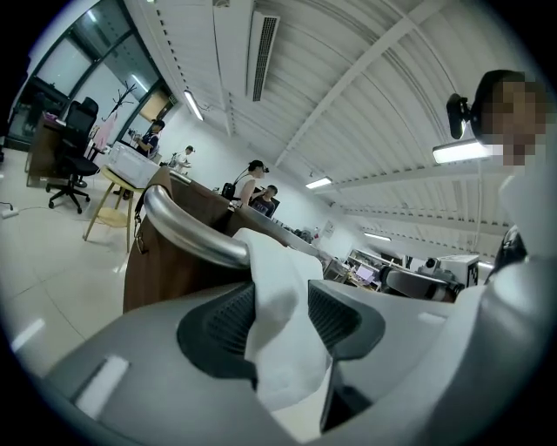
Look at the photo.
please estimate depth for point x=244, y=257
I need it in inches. 4.1 inches
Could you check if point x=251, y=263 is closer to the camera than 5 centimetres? No
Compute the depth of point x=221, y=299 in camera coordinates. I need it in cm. 6.0 centimetres
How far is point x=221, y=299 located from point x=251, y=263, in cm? 4.5 centimetres
